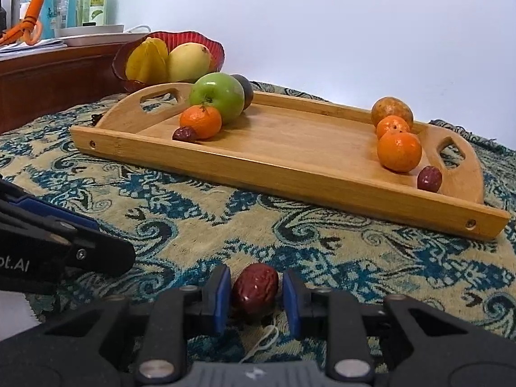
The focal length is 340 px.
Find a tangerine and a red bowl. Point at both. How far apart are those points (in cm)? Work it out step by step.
Tangerine: pixel (203, 119), depth ≈ 30.0 cm
Red bowl: pixel (118, 70), depth ≈ 55.8 cm
Offset in the image plane ≈ 26.2 cm
Depth offset = 55.8 - 30.0 = 25.8 cm
Total distance = √(offset in the image plane² + depth offset²) = √(26.2² + 25.8²) = 36.8 cm
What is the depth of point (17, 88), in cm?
43.1
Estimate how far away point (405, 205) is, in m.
0.212
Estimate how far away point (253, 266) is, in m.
0.147
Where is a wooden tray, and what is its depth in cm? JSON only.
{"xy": [291, 147], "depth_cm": 31.4}
